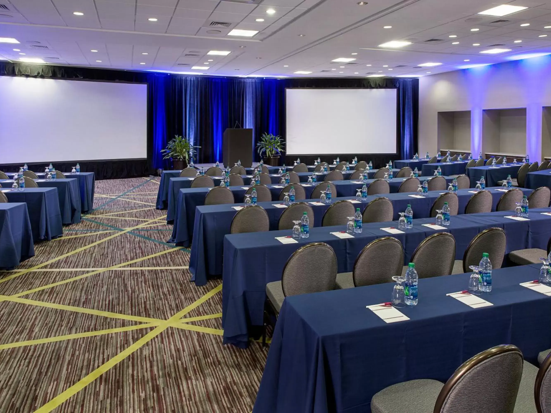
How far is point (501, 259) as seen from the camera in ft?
13.0

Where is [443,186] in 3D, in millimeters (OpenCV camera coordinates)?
(3103, -368, 8757)

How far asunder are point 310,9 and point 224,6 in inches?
56.6

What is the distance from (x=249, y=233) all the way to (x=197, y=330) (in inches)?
39.1

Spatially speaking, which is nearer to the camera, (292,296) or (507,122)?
(292,296)

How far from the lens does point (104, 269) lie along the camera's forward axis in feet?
20.2

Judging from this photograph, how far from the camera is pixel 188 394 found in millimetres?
3222

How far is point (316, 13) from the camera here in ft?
26.9

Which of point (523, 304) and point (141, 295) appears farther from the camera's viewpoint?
point (141, 295)

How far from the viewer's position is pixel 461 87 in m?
16.9

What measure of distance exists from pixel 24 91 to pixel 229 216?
12.4 meters

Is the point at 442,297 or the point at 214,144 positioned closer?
the point at 442,297

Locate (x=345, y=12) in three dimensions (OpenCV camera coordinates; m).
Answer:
(1.19, -3.29, 8.04)

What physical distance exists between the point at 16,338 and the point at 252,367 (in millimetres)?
2125

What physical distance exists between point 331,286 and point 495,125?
15156 mm

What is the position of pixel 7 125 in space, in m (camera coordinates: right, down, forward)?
(-8.19, -2.47, 14.57)

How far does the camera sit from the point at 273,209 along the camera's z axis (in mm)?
5887

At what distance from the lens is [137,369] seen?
3546mm

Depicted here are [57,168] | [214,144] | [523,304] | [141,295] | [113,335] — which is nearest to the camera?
[523,304]

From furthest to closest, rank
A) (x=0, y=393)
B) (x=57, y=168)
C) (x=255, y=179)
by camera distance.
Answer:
(x=57, y=168)
(x=255, y=179)
(x=0, y=393)

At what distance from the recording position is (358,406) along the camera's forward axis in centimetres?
224

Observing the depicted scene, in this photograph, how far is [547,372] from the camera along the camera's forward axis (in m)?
1.88

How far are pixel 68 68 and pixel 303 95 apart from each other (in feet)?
28.7
